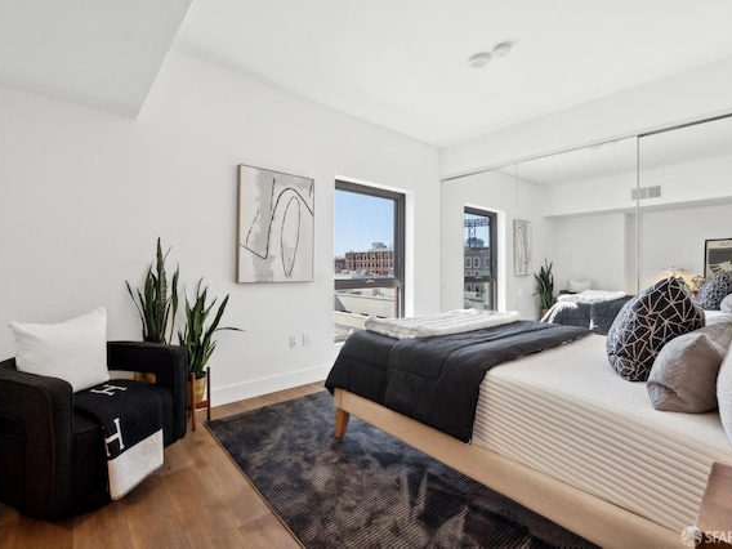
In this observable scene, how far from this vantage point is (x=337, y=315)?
145 inches

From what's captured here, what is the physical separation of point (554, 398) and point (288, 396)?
217 centimetres

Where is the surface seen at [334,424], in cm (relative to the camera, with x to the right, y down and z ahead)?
(-22, 102, 255)

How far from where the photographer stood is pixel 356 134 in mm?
3696

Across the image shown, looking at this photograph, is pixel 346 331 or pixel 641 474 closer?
pixel 641 474

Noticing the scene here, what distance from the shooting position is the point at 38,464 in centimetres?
143

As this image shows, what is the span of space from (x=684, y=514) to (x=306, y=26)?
2.82 meters

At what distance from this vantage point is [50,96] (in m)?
2.15

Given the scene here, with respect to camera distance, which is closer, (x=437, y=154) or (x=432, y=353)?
(x=432, y=353)

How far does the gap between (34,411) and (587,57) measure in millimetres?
3709

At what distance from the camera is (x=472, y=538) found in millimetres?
1504

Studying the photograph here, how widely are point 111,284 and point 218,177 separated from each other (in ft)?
3.45

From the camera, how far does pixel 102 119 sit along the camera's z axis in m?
2.33

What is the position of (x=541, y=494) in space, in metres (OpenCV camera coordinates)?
(0.64, 0.80, 1.38)

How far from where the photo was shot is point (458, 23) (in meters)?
2.31

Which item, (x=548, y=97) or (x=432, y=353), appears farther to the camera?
(x=548, y=97)

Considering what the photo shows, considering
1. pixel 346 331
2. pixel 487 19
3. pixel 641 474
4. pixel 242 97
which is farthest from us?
pixel 346 331

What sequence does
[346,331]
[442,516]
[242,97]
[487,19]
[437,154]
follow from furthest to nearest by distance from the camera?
[437,154], [346,331], [242,97], [487,19], [442,516]

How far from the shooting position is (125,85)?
2063 millimetres

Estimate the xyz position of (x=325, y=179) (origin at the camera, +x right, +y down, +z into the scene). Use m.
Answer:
(-0.38, -0.87, 3.46)

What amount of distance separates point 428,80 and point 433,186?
158cm

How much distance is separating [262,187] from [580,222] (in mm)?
2802

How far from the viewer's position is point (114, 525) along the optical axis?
1.52 meters
